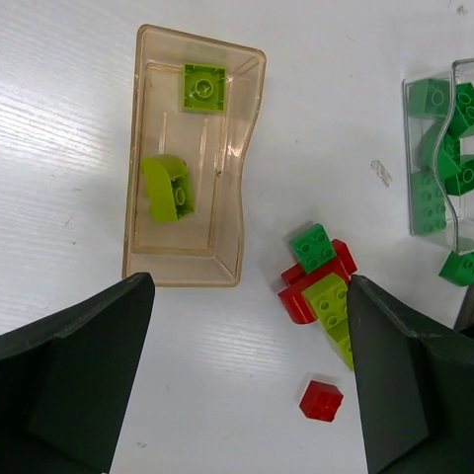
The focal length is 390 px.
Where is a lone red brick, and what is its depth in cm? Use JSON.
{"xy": [321, 399], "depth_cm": 38.3}
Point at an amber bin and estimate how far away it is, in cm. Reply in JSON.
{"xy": [136, 148], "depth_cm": 29.3}
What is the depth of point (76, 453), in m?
0.093
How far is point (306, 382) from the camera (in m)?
0.396
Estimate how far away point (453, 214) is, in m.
0.330
